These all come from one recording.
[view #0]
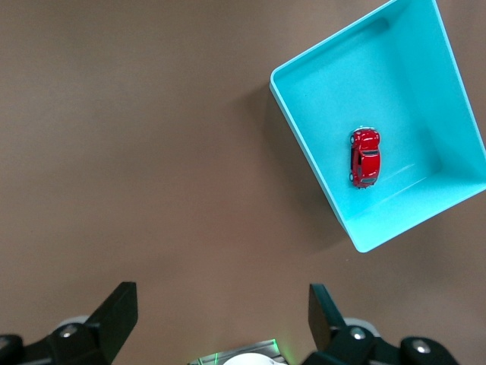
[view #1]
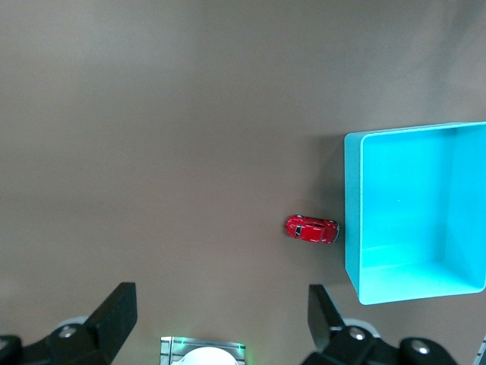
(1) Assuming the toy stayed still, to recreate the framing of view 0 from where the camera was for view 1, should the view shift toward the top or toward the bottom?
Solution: Toward the bottom.
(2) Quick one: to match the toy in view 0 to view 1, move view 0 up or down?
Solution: Down.
